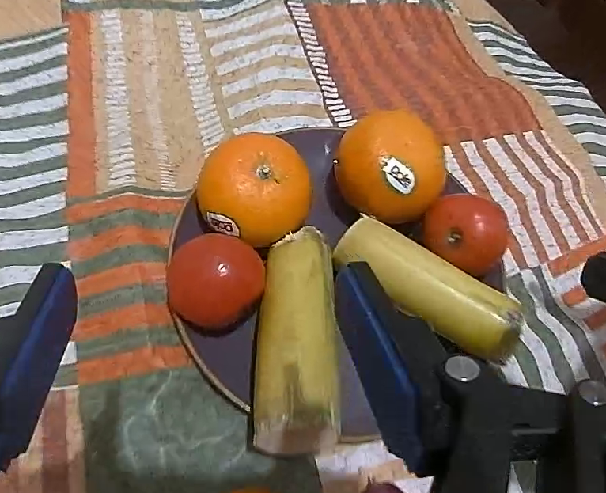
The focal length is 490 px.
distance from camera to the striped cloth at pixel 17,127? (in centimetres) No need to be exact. I'd estimate 30cm.
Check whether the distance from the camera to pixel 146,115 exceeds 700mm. no
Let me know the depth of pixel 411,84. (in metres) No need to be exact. 0.38m from the camera.
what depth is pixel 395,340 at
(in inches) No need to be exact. Close to 4in.
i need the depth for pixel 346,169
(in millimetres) Close to 273mm.
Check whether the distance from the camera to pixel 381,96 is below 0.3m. no
